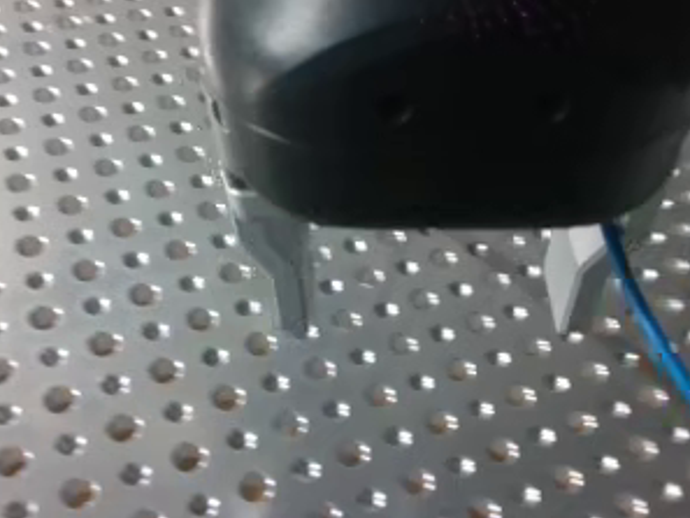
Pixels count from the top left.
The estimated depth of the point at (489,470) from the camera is 20.2 centimetres.
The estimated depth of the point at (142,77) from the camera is 28.4 centimetres.
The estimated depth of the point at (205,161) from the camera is 26.1 centimetres.
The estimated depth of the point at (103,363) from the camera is 20.9 centimetres.
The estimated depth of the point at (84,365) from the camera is 20.7 centimetres.
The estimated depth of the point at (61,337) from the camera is 21.2 centimetres.
